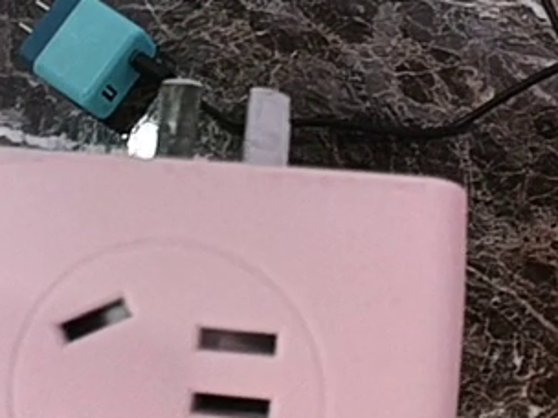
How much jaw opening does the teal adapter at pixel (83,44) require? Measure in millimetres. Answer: 49 millimetres
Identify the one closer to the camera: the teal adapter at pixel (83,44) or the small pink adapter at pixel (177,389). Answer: the small pink adapter
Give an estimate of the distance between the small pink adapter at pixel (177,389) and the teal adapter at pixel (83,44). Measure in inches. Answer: 8.4 inches
